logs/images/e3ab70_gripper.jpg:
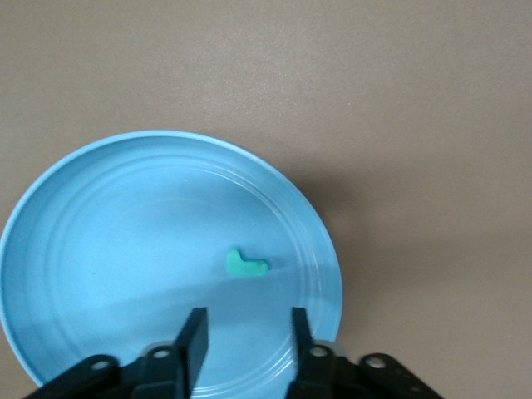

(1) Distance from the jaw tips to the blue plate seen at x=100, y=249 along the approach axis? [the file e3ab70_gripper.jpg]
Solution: Approx. 3.8 cm.
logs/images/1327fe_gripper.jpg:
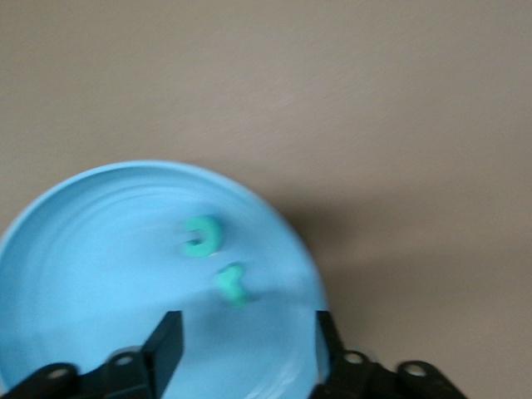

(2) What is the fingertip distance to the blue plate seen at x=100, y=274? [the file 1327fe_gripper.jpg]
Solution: About 10.5 cm.
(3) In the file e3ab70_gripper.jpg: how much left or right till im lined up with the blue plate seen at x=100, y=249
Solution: I'd say 9.5 cm to the left.
